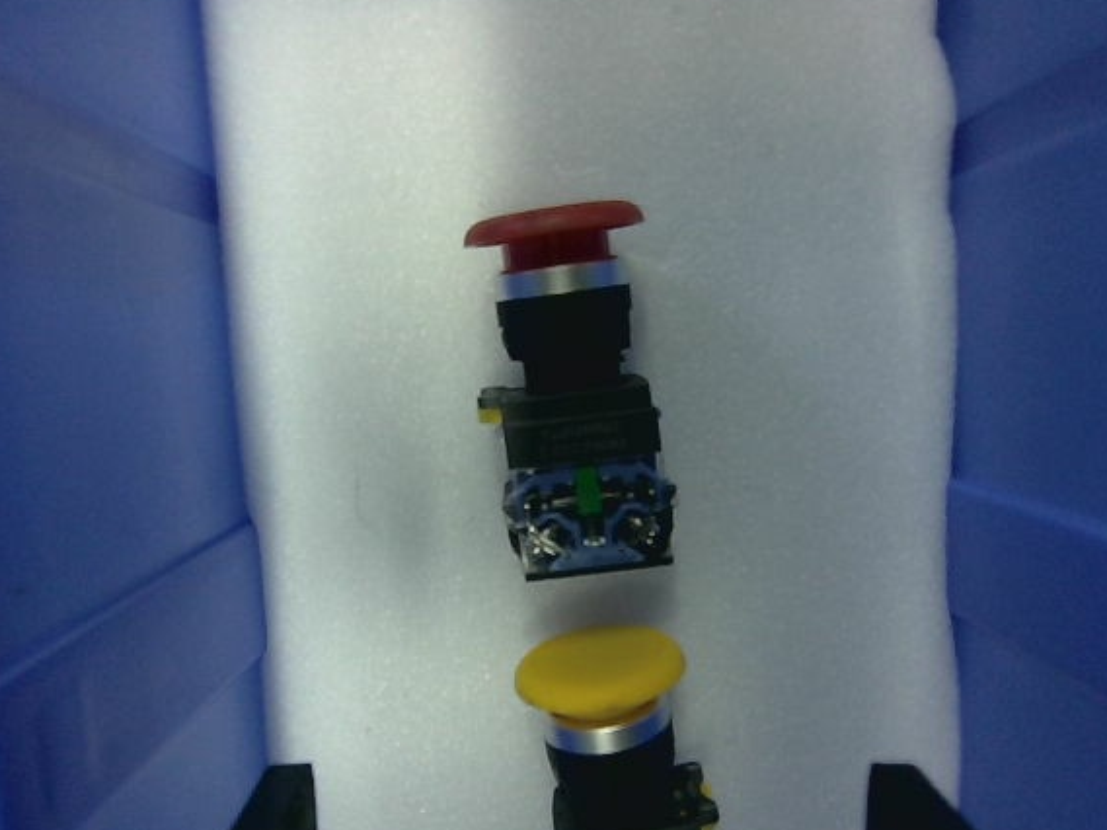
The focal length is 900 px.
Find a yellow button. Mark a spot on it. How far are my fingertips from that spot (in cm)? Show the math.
Where the fingertips would meet: at (599, 781), depth: about 16.0 cm
Yellow button: at (591, 677), depth: about 19.8 cm
Ahead = object depth - fingertip depth = 19.8 - 16.0 = 3.8 cm
Right of the fingertips: about 0.1 cm
Down from the fingertips: about -0.9 cm
Straight-line distance = sqrt(ahead^2 + right^2 + down^2) = sqrt(3.8^2 + 0.1^2 + (-0.9)^2) = 3.9 cm
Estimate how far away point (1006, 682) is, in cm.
20.0
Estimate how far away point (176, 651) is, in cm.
17.7
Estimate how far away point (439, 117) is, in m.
0.21
